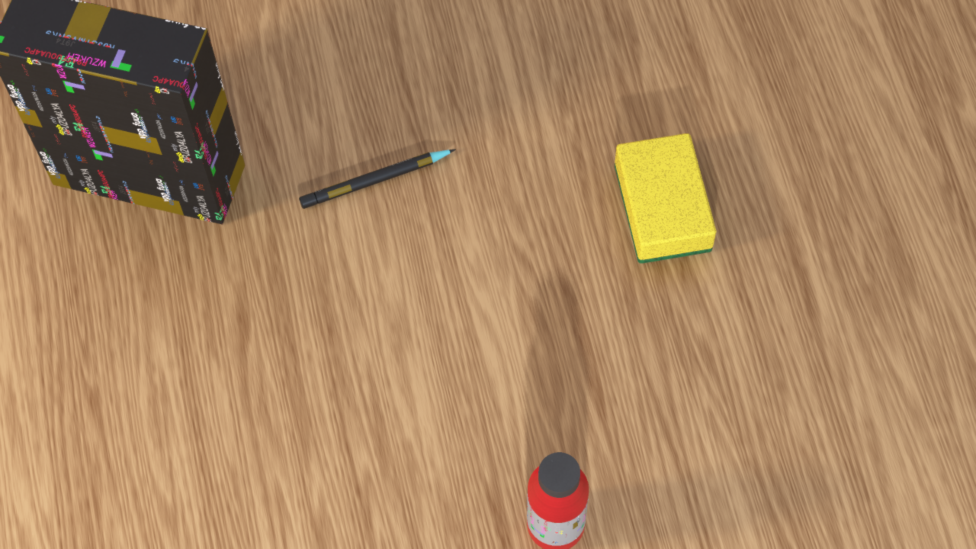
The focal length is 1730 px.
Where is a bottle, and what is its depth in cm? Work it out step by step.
Pixel: (557, 502)
Edges: (528, 500), (587, 500)
Size in pixels = 587 − 528 = 59 px
Real size ≈ 4.3 cm
Depth = focal length × real size / size in pixels = 1730 × 4.3 / 59 = 126.1 cm
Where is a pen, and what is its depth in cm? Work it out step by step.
Pixel: (371, 178)
Edges: (301, 203), (455, 149)
Size in pixels = √((455 − 301)² + (203 − 149)²) = 163 px
Real size ≈ 14.0 cm
Depth = focal length × real size / size in pixels = 1730 × 14.0 / 163 = 148.6 cm
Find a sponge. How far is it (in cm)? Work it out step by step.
Pixel: (664, 198)
Edges: (650, 139), (679, 256)
Size in pixels = √((679 − 650)² + (256 − 139)²) = 121 px
Real size ≈ 10.3 cm
Depth = focal length × real size / size in pixels = 1730 × 10.3 / 121 = 147.3 cm
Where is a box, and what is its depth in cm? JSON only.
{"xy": [123, 105], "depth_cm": 131.4}
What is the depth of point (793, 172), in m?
1.473
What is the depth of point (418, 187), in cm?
147.2
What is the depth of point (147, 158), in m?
1.384
